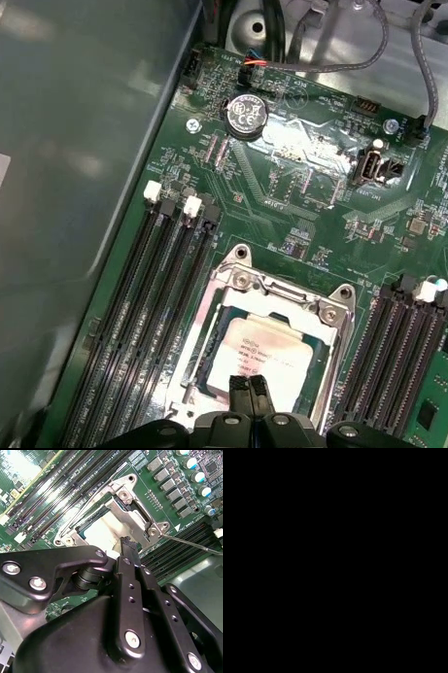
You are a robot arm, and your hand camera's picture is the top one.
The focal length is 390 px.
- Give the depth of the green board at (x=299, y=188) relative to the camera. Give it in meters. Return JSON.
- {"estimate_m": 0.196}
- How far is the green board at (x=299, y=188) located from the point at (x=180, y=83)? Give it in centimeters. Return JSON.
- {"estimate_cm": 8.3}
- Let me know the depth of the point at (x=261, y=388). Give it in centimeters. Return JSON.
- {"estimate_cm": 13.9}
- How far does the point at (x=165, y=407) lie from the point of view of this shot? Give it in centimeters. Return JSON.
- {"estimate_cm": 18.9}
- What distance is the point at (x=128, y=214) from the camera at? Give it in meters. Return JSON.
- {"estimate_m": 0.198}
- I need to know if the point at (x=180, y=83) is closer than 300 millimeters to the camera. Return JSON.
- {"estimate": true}
